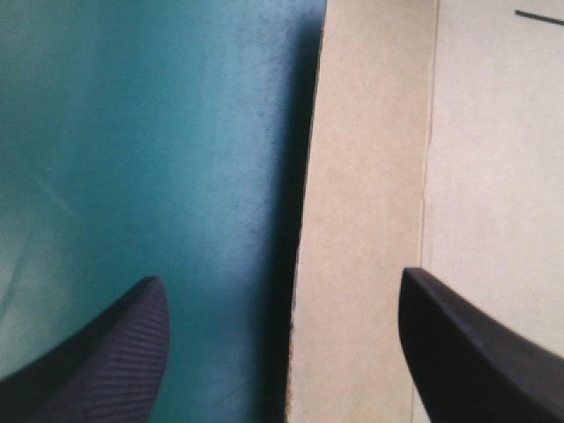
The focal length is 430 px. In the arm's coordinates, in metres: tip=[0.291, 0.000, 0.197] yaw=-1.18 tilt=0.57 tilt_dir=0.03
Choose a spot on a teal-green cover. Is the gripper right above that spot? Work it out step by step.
Teal-green cover: pixel (155, 118)
Going straight down, the gripper lands at: (233, 284)
Offset right in the image: about -0.042 m
Offset up in the image: about 0.096 m
Image right, in the arm's axes = (cos(yaw), sin(yaw)) = (cos(-1.18), sin(-1.18)) = (0.381, -0.925)
Image up, in the arm's axes = (-sin(yaw), cos(yaw)) = (0.925, 0.381)
Move = offset right * image right + offset up * image up = -0.042 * (0.381, -0.925) + 0.096 * (0.925, 0.381) = (0.073, 0.075) m
New position = tip + move = (0.291, 0.000) + (0.073, 0.075) = (0.364, 0.075) m
Length of the move = sqrt(0.073^2 + 0.075^2) = 0.105 m
Lined up (within 0.02 m)? 0.105 >= 0.02, so no
